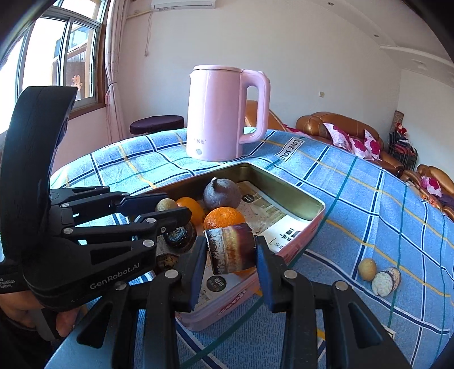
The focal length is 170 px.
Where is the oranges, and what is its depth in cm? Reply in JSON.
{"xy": [224, 217], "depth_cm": 18.0}
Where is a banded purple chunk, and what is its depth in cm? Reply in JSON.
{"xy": [229, 247], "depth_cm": 10.8}
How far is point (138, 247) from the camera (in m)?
0.09
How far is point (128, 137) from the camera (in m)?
1.85
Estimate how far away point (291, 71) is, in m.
1.85
